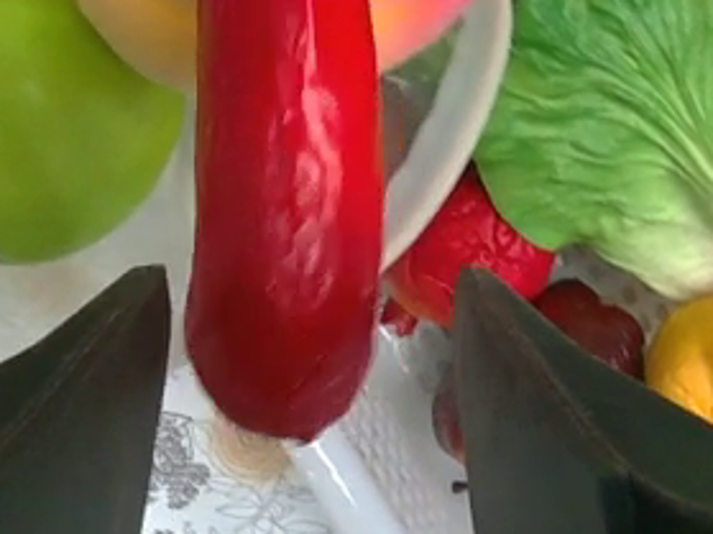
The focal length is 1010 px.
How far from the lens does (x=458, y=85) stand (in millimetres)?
228

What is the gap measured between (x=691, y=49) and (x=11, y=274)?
8.41 inches

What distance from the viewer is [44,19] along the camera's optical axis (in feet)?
0.688

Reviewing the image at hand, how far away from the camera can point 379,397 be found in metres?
0.397

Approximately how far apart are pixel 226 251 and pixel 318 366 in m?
0.021

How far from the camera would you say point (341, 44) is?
0.453 feet

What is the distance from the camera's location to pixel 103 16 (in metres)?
0.192

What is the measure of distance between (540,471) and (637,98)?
0.822 feet

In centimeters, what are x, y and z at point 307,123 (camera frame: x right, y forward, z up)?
(-0.7, 13.5, 2.0)

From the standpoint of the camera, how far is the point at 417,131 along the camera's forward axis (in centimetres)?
23.4

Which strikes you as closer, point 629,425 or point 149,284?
point 629,425

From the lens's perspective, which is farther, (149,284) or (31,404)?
(149,284)

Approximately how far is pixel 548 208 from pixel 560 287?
0.053 m

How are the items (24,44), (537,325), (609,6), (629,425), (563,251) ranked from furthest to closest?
1. (563,251)
2. (609,6)
3. (24,44)
4. (537,325)
5. (629,425)

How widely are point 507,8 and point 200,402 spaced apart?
0.823 ft

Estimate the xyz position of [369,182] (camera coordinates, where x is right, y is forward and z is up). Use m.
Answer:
(0.002, 0.142, 0.012)

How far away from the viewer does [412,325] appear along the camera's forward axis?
402 millimetres

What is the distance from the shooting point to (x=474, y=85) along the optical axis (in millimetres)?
228

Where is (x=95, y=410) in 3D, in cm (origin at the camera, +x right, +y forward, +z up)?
(-2.6, 10.1, -1.4)

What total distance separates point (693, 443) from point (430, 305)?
0.924 feet

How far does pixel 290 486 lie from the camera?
1.430ft

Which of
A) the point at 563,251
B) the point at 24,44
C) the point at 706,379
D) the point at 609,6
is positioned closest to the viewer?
the point at 24,44

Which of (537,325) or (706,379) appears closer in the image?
(537,325)
